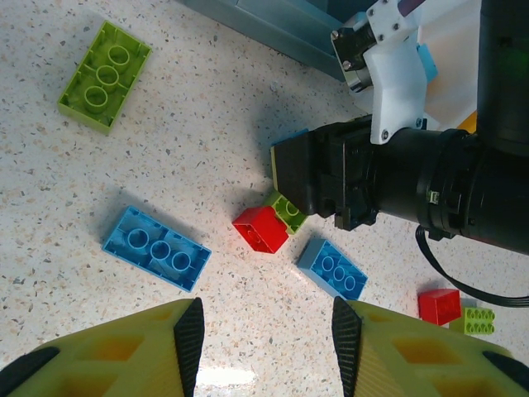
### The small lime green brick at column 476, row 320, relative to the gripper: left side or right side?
Right, judging by the image.

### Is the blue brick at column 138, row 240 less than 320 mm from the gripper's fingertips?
yep

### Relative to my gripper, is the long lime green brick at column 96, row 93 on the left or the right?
Left.

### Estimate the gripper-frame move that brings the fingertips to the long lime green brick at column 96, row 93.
Using the gripper's own axes, the move from the fingertips to the long lime green brick at column 96, row 93 is 109 mm to the left, 41 mm up and 138 mm forward.

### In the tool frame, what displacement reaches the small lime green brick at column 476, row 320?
It's 257 mm to the right, 241 mm down and 219 mm forward.

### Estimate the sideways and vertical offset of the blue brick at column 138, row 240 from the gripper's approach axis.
Aligning the claw with the blue brick at column 138, row 240 in the gripper frame takes 84 mm to the left and 45 mm down.

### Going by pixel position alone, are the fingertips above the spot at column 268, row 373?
Yep.

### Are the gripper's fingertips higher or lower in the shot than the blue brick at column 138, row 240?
The gripper's fingertips are lower in the shot.

